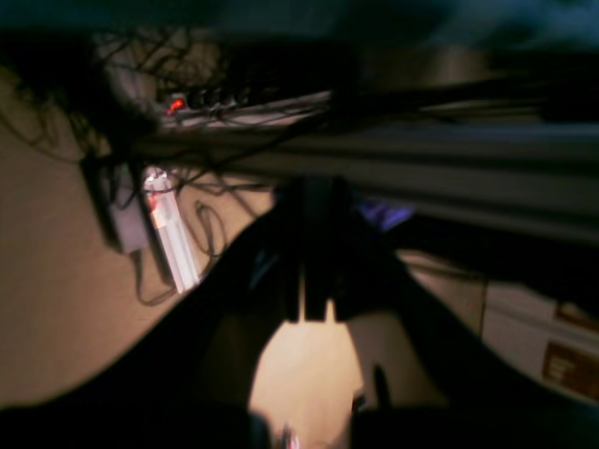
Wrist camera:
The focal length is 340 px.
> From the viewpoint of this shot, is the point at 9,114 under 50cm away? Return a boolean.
False
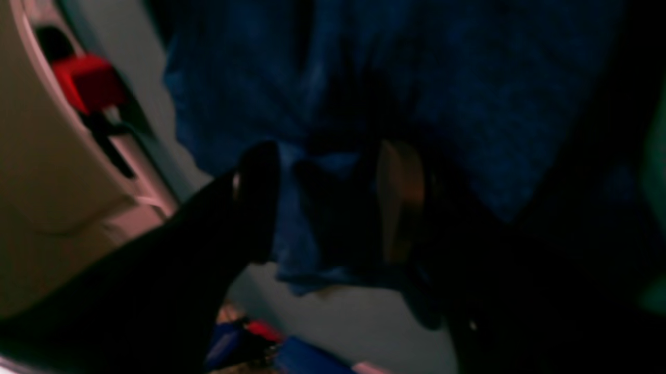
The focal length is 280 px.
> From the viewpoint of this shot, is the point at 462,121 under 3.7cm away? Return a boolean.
False
